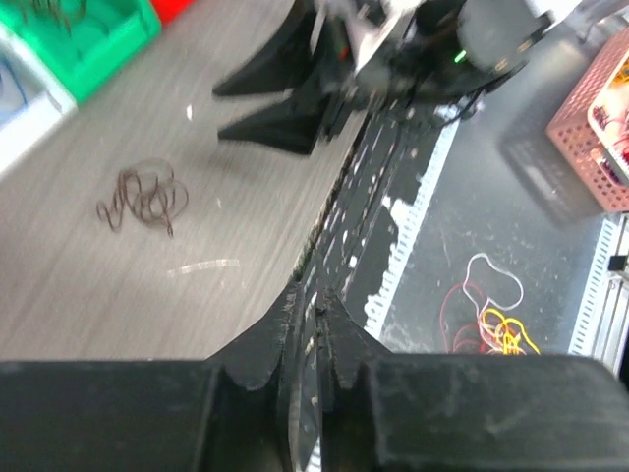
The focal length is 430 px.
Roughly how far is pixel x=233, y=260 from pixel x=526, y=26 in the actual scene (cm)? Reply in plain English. The real-world distance between pixel x=233, y=260 and pixel x=526, y=26 is approximately 35.6 cm.
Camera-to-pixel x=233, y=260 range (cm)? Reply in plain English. Pixel x=233, y=260 is at a depth of 49.0 cm.
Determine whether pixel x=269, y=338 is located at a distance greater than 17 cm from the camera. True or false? false
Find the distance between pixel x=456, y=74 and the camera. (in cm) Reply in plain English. The range from the camera to pixel x=456, y=74 is 29.6 cm.
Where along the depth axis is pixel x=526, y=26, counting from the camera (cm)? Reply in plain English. Seen from the camera, pixel x=526, y=26 lies at a depth of 27.9 cm.
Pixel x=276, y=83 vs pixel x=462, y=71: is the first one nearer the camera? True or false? false
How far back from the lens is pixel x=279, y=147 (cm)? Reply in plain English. From the lens, pixel x=279, y=147 is about 37.3 cm away.
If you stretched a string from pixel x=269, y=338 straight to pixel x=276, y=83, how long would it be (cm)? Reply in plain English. The real-world distance between pixel x=269, y=338 and pixel x=276, y=83 is approximately 31.4 cm.
